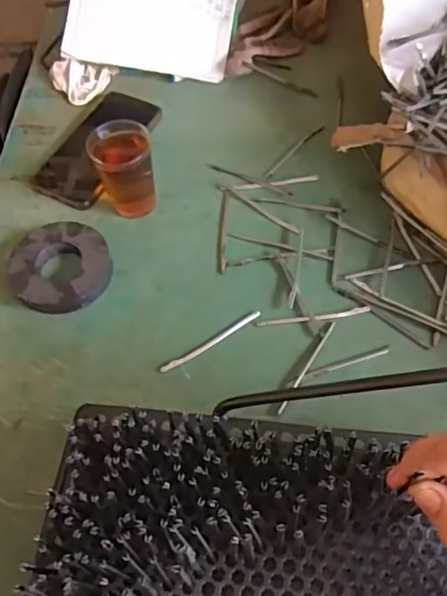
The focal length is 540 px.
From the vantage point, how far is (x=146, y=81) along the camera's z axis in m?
0.686

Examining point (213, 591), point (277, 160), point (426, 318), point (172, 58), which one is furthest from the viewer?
point (172, 58)

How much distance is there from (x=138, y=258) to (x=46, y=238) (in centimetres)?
9.2

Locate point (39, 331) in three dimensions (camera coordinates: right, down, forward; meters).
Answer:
(-0.170, 0.031, 0.511)

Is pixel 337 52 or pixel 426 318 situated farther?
pixel 337 52

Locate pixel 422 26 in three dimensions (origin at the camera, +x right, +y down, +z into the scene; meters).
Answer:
(0.246, -0.334, 0.681)

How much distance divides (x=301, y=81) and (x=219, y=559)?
556 millimetres

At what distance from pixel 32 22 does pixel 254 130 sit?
710 mm

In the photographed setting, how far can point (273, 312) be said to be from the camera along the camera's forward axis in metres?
0.507

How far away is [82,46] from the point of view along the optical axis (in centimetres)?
69.2

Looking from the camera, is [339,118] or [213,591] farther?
[339,118]

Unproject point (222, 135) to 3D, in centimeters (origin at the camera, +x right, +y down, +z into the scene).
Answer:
(-0.1, -18.5, 63.2)

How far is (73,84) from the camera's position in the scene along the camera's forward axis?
2.248 ft

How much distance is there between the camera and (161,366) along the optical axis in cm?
48.3

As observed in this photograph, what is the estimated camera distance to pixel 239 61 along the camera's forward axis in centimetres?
68.6

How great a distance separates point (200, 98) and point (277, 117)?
0.098m

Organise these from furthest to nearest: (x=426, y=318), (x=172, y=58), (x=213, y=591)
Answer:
(x=172, y=58), (x=426, y=318), (x=213, y=591)

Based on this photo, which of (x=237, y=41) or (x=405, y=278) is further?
(x=237, y=41)

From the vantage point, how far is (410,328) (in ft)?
1.599

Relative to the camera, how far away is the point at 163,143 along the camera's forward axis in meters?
0.635

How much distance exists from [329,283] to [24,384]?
0.965 ft

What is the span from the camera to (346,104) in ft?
2.142

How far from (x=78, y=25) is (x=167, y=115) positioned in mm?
166
